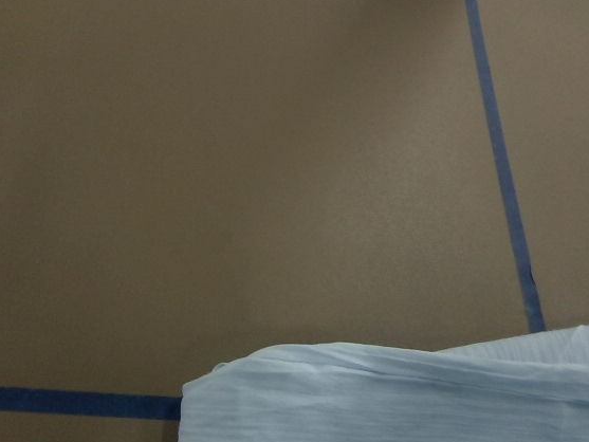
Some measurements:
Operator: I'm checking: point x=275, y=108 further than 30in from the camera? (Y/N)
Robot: N
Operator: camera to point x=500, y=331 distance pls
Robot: That's 26.8cm.
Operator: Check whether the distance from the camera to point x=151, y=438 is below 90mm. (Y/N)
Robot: N
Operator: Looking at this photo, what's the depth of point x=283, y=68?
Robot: Roughly 32.9cm from the viewpoint.
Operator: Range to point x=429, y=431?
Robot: I'd estimate 23.1cm.
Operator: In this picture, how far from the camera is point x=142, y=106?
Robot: 29.6cm or so.
